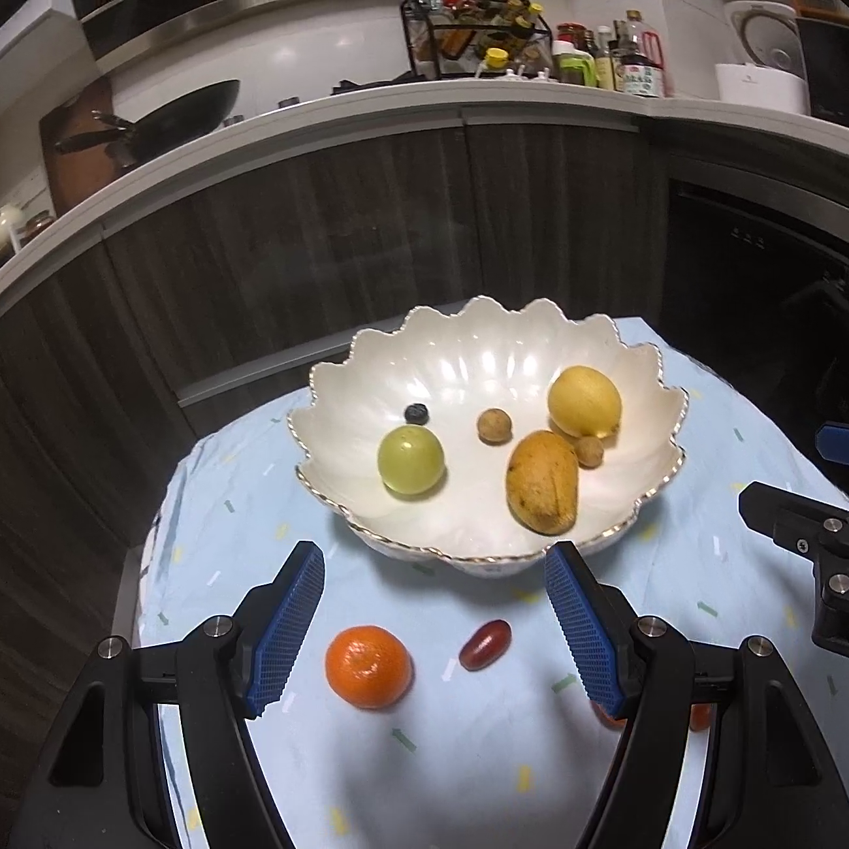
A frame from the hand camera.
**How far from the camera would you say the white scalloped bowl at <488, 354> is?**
Relative to the camera, the white scalloped bowl at <488, 354> sits at a depth of 37.8 centimetres.

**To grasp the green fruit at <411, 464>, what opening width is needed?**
The green fruit at <411, 464> is roughly 4.6 centimetres across.

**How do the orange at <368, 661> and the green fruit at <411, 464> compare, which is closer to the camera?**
Of the orange at <368, 661> and the green fruit at <411, 464>, the shallower in depth is the orange.

